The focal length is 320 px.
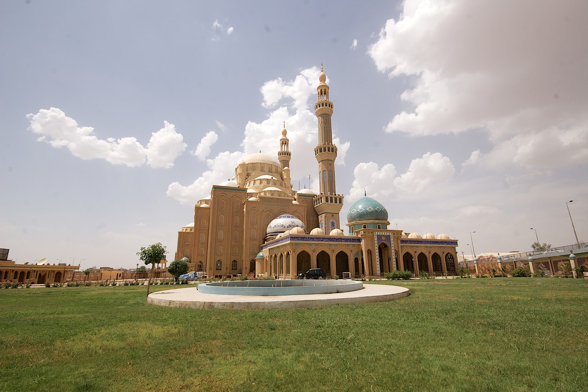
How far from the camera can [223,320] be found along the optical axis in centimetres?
804

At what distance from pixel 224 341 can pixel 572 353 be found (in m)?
5.72

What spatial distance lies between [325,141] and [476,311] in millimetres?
36915

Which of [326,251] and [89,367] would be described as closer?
[89,367]

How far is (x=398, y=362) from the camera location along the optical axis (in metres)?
4.62

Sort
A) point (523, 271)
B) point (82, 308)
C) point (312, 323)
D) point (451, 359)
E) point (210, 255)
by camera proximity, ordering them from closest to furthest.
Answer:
1. point (451, 359)
2. point (312, 323)
3. point (82, 308)
4. point (523, 271)
5. point (210, 255)

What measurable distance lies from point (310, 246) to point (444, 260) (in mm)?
17317

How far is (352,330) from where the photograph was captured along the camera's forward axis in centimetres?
665

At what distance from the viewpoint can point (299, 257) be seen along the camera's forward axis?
37.2 metres

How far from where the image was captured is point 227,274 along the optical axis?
4084 cm

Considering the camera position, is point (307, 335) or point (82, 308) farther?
point (82, 308)

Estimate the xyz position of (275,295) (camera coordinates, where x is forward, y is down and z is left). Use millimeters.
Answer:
(12539, 3914, 731)

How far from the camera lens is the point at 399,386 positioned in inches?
150

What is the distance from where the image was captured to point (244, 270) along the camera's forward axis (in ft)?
133

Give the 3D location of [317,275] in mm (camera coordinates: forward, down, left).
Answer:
(25547, 6428, -1904)

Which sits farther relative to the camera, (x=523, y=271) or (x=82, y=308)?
(x=523, y=271)

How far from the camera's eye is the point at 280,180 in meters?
51.9

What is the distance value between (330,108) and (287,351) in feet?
140

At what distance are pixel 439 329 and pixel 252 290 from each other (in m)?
7.68

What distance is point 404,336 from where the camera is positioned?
19.8ft

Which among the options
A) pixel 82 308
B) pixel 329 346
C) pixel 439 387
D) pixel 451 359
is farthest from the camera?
pixel 82 308

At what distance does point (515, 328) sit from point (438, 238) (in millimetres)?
34149

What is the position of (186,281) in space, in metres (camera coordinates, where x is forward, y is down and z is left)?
(32.44, 8.74, 10.94)
